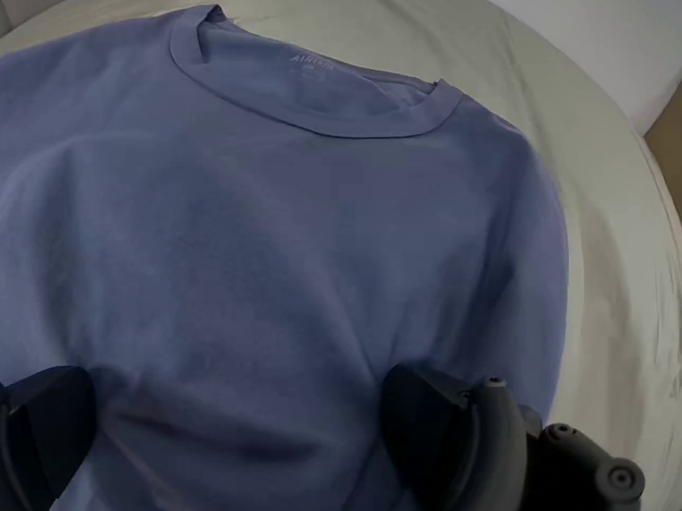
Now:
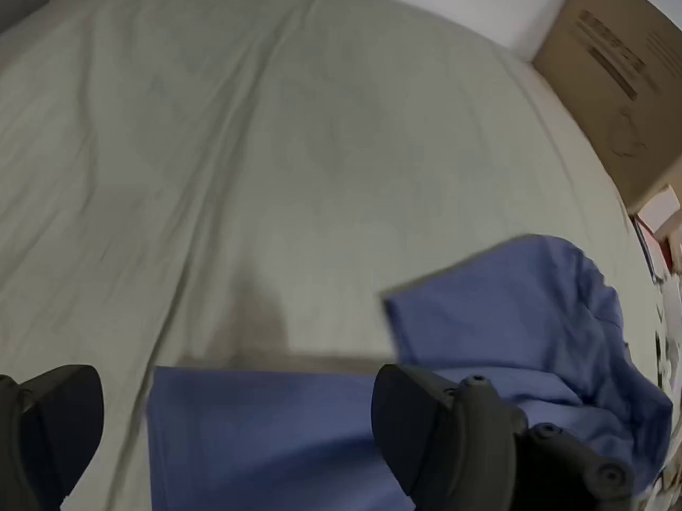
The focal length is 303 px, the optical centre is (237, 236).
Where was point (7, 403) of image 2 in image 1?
on the gripper
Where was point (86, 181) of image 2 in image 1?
[434, 37]
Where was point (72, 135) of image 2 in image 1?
[394, 6]
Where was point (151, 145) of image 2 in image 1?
[471, 43]
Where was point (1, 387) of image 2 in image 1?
on the gripper
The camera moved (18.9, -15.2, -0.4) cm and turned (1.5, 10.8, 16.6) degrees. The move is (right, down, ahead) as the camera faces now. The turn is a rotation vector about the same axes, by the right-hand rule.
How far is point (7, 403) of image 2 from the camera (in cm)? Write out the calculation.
Match in image 1: it moves with the camera, so can't triangulate
Depth by eye ≈ 5.2 cm
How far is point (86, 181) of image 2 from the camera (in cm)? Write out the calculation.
Match in image 1: (434, 37)
Lens distortion: too large to triangulate
Depth by eye ≈ 21.1 cm
